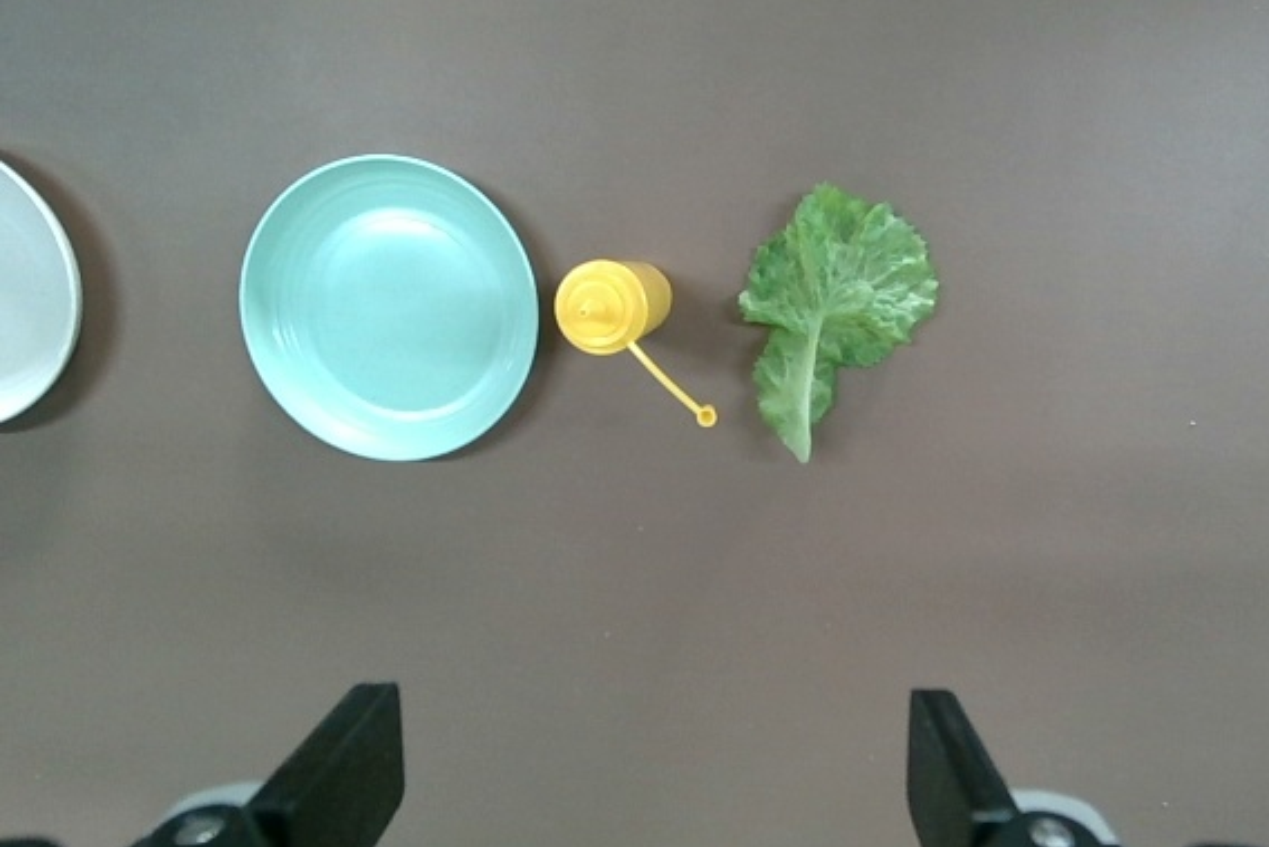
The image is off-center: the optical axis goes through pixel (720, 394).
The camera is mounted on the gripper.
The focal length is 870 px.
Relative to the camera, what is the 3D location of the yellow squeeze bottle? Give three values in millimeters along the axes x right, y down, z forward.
[-53, -45, 429]
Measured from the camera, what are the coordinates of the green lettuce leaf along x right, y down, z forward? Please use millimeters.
[77, -67, 551]
